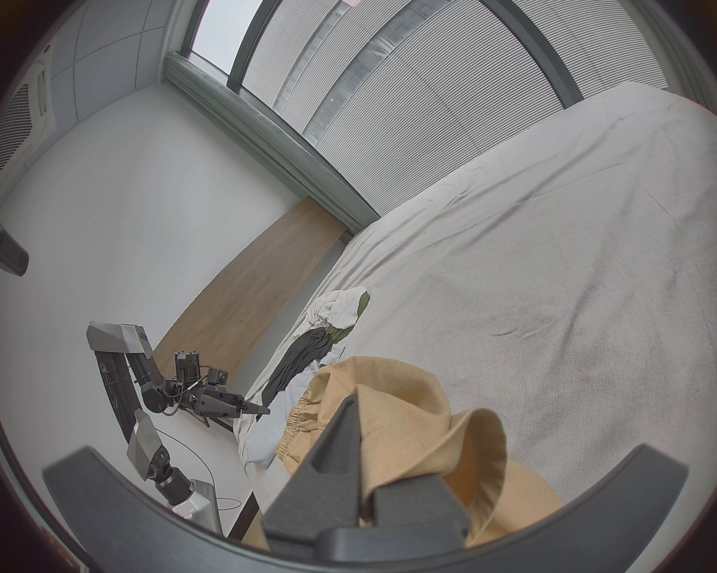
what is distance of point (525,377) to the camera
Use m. 0.162 m
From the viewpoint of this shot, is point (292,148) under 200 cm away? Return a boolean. True
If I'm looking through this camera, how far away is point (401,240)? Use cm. 72.1 cm
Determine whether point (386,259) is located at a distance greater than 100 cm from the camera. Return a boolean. False
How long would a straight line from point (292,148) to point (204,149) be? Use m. 0.692 m
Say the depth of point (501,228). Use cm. 34.4 cm
